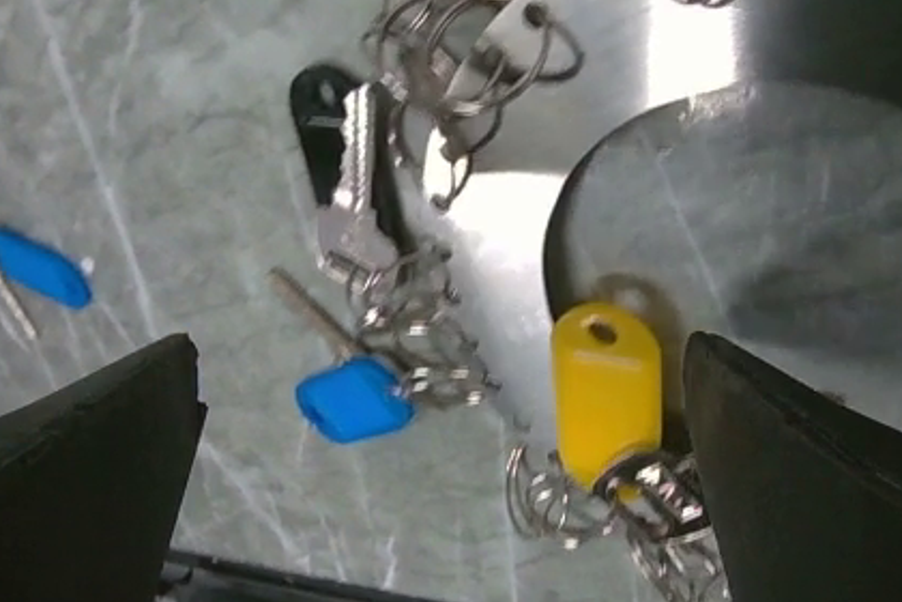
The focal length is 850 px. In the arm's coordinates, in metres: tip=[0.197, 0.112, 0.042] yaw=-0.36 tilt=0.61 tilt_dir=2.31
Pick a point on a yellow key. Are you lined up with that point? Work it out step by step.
Yellow key: pixel (608, 360)
Going straight down, the gripper lands at: (529, 262)
Offset right in the picture ≈ 0.022 m
Offset up in the picture ≈ -0.010 m
Picture right, in the arm's axes = (cos(yaw), sin(yaw)) = (cos(-0.36), sin(-0.36)) = (0.936, -0.352)
Picture up, in the arm's axes = (-sin(yaw), cos(yaw)) = (0.352, 0.936)
Move = offset right · picture right + offset up · picture up = 0.022 · (0.936, -0.352) + (-0.010) · (0.352, 0.936) = (0.017, -0.017) m
Target = tip + move = (0.197, 0.112) + (0.017, -0.017) = (0.214, 0.095) m
Length of the move = √(0.017² + (-0.017)²) = 0.024 m
Lined up (within 0.02 m)? 0.024 ≥ 0.02, so no
